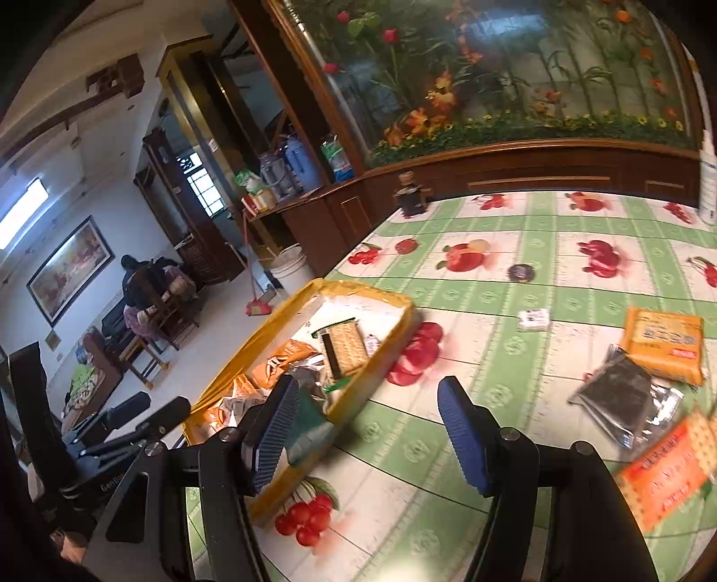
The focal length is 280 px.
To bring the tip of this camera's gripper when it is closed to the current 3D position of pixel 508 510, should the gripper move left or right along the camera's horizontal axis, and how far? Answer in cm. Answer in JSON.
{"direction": "right", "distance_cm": 3.4}

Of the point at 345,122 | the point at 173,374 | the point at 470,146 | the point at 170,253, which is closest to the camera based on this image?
the point at 470,146

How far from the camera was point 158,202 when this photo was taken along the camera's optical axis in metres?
3.449

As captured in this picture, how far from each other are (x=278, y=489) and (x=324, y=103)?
1.566m

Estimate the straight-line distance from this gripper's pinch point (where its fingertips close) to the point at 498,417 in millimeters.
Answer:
137

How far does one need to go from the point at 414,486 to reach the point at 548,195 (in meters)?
0.534

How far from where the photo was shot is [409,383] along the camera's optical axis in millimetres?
263

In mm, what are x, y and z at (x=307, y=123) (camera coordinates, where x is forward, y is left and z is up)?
(1317, 341, 1077)

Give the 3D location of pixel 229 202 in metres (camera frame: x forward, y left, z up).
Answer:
(2.044, 1.172, 0.917)

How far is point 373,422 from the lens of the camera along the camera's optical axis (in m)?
0.246

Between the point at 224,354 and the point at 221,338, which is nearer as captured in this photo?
the point at 224,354

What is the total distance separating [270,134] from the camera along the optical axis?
5.920 ft

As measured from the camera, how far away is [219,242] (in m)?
3.374

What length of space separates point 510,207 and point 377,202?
3.608 ft

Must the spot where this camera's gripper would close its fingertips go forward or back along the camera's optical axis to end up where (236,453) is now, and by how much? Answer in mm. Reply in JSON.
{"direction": "back", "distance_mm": 57}

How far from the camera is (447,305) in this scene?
0.328 m

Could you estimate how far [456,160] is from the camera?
3.458 ft

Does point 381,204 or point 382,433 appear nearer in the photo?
point 382,433

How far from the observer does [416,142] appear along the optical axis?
113.2 cm

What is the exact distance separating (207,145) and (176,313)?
201.6 cm

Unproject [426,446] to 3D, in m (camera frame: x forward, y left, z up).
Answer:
(0.206, -0.050, -0.114)

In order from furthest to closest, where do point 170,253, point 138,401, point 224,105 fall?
point 170,253 > point 224,105 > point 138,401

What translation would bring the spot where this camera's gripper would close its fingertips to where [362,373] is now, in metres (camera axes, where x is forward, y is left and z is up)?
(0.120, 0.004, -0.023)

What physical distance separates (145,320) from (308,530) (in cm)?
317.6

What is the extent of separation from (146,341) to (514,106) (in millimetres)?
4064

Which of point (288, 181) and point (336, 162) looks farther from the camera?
point (288, 181)

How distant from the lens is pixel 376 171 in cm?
130.8
